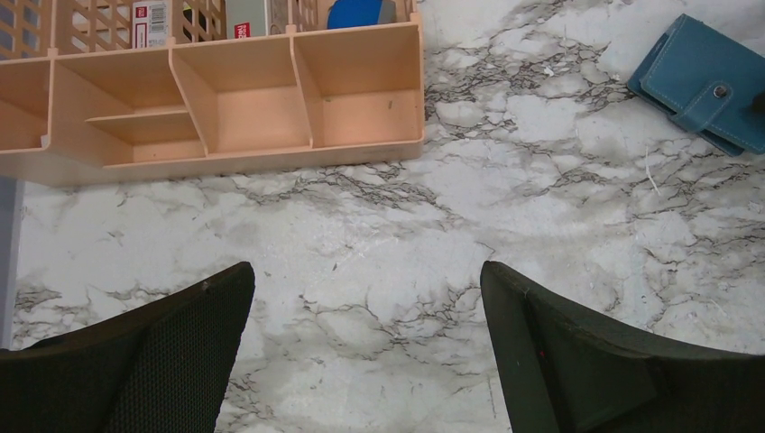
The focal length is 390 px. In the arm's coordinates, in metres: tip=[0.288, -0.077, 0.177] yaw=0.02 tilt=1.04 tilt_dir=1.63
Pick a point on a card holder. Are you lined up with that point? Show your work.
Card holder: pixel (703, 82)
Where the gripper would land if it went straight down: (387, 277)
Error right in the picture: about 0.245 m
Error up in the picture: about 0.146 m
Picture right, in the arm's axes = (cos(yaw), sin(yaw)) = (cos(0.02), sin(0.02)) = (1.000, 0.020)
Picture up, in the arm's axes = (-sin(yaw), cos(yaw)) = (-0.020, 1.000)
Move = error right * picture right + error up * picture up = 0.245 * (1.000, 0.020) + 0.146 * (-0.020, 1.000) = (0.242, 0.151) m
New position = tip + move = (0.288, -0.077) + (0.242, 0.151) = (0.530, 0.074) m
Length of the move = sqrt(0.242^2 + 0.151^2) = 0.285 m
Lined up (within 0.02 m)? 0.285 >= 0.02, so no
